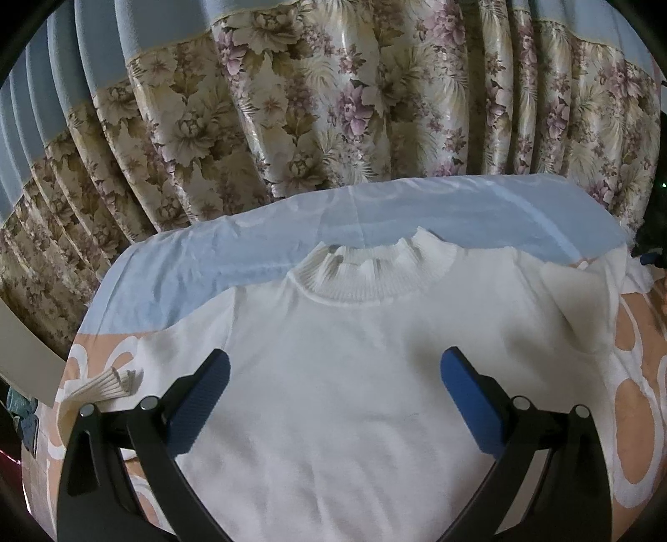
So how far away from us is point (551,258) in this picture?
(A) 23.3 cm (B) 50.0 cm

(A) 23.3 cm

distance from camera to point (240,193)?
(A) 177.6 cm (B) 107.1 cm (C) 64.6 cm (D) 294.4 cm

(C) 64.6 cm

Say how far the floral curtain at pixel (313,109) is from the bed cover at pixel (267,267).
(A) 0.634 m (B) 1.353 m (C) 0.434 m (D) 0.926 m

(C) 0.434 m

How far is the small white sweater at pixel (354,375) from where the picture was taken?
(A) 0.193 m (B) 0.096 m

(A) 0.193 m

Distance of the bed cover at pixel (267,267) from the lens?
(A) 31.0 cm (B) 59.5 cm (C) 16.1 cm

(A) 31.0 cm

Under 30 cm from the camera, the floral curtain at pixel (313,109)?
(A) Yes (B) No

(B) No

